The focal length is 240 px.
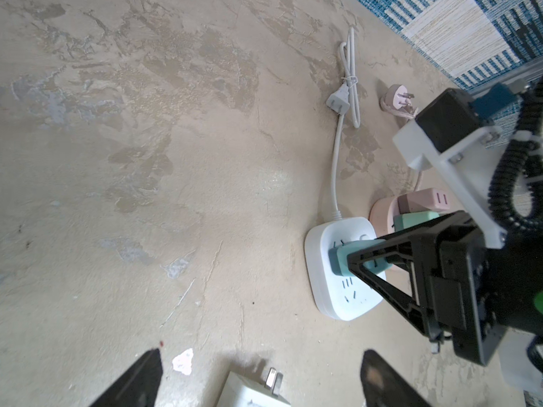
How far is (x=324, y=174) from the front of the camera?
31.5cm

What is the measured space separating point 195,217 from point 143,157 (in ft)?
0.214

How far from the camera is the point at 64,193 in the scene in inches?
6.60

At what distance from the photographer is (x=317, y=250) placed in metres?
0.255

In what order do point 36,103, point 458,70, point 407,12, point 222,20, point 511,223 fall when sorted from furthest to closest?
point 458,70 > point 407,12 > point 222,20 > point 36,103 > point 511,223

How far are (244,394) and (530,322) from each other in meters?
0.183

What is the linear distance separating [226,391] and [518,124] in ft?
0.851

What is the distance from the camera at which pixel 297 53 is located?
329 millimetres

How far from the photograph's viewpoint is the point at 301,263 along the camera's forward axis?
271 mm

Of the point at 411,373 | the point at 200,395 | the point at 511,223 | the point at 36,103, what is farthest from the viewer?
the point at 200,395

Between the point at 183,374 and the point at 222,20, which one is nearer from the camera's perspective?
the point at 183,374

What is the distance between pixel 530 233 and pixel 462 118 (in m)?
0.070

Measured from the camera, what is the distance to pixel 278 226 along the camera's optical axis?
262mm

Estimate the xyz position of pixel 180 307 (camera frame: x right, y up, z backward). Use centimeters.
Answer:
(-7.7, -8.0, -19.7)

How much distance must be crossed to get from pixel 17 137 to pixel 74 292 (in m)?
0.108

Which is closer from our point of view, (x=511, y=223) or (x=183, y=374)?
(x=511, y=223)

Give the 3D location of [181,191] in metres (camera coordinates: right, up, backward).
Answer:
(-0.082, 0.010, -0.213)

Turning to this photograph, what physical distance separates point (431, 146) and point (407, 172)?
0.304m

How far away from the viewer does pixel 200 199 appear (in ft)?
0.725

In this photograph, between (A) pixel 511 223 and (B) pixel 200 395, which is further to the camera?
(B) pixel 200 395

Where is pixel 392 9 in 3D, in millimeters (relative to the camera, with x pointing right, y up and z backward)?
(248, 374, -494)

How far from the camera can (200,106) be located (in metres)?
0.237

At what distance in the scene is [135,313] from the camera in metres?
0.179
